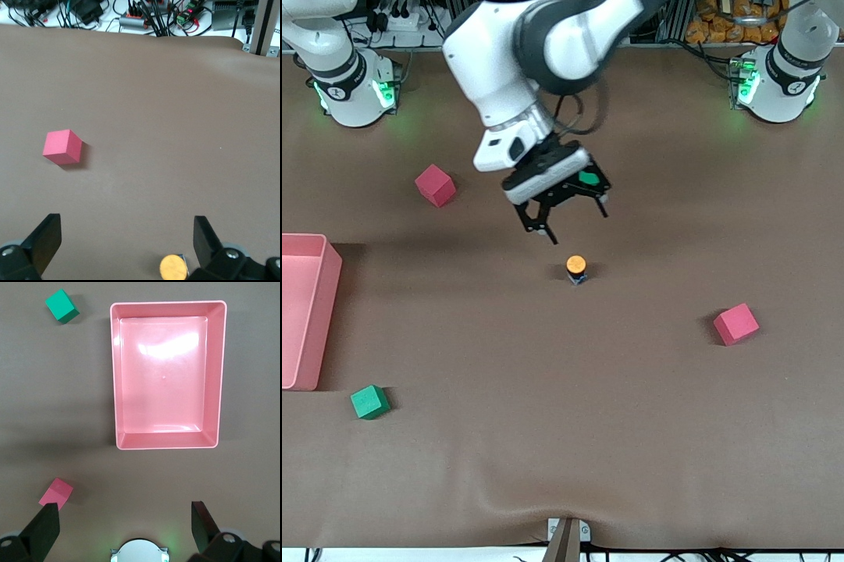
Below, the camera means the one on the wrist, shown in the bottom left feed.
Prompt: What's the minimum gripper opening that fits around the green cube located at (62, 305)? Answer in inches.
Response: Probably around 2.1 in.

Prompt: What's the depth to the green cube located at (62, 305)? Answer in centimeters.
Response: It's 50.6 cm away.

